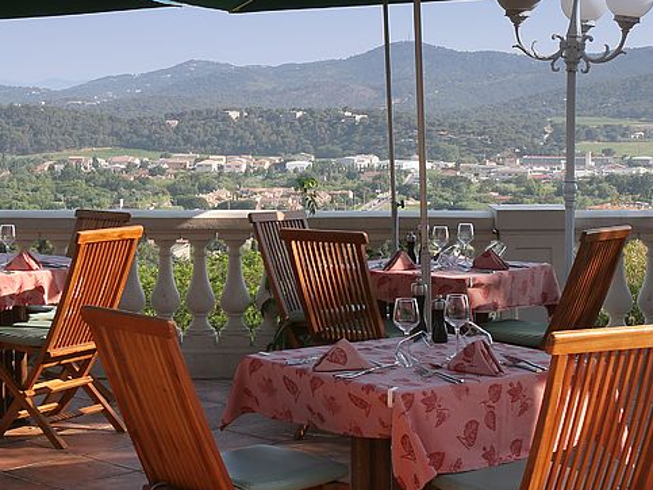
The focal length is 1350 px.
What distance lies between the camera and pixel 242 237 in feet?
27.6

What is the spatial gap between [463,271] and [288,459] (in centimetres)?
306

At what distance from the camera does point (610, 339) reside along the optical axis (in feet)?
11.3

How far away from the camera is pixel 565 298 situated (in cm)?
638

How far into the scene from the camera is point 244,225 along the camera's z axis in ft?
27.4

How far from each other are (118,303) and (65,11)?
184 cm

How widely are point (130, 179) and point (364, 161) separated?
482 cm

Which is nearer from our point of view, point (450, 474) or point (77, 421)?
point (450, 474)

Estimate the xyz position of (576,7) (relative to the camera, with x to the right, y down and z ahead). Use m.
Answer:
(1.64, -1.55, 8.87)

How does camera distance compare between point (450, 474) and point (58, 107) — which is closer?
point (450, 474)

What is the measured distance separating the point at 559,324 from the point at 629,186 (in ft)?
55.0

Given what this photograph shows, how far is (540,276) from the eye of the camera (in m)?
7.34

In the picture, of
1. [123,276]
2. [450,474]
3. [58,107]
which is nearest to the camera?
[450,474]

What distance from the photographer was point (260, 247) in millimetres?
7537

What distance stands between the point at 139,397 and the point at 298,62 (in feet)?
97.2

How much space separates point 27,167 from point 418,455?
21.3m

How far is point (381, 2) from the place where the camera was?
7936 mm

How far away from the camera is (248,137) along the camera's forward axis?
2473cm

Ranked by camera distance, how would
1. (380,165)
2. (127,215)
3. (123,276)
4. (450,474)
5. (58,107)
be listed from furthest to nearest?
(58,107)
(380,165)
(127,215)
(123,276)
(450,474)

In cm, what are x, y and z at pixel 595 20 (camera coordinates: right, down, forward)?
(179, -149, 903)

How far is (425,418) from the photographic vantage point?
3.92 m

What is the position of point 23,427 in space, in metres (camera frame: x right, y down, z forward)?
(-1.61, 0.97, 7.16)

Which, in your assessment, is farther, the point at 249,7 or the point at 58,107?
the point at 58,107
